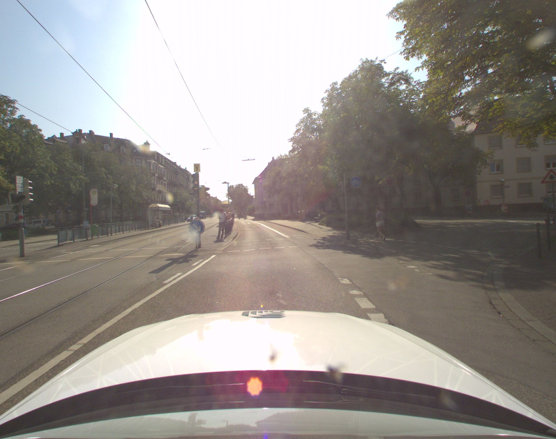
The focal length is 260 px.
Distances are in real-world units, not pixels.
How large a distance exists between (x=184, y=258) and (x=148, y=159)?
60819mm

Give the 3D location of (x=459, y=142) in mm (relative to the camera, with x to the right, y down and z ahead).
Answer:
(20753, -8802, 31622)

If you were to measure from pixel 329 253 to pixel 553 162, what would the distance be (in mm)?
39722

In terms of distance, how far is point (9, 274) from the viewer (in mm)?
6982

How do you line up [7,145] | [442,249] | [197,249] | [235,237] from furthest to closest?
1. [7,145]
2. [235,237]
3. [197,249]
4. [442,249]

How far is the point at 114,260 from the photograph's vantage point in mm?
9080

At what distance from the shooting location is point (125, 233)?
2293 cm

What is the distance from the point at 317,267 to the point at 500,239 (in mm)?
8984

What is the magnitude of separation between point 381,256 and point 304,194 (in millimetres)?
29403

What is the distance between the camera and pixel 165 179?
74.0 m

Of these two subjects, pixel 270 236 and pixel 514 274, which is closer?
pixel 514 274

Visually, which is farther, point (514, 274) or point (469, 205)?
point (469, 205)

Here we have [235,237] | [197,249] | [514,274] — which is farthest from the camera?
[235,237]

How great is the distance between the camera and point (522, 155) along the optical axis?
3396 cm

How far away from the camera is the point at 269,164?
231 feet

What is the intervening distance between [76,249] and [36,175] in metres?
17.1

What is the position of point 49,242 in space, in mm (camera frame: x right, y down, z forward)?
(-17620, 1759, 19039)

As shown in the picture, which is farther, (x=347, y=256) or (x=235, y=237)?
(x=235, y=237)

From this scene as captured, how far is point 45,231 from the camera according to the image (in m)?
26.1

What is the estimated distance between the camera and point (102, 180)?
35.5 m

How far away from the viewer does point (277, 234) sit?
18.6 meters

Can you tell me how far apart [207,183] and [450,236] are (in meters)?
11.8

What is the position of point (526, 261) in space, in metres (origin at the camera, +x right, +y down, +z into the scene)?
(6.29, 1.05, 7.24)
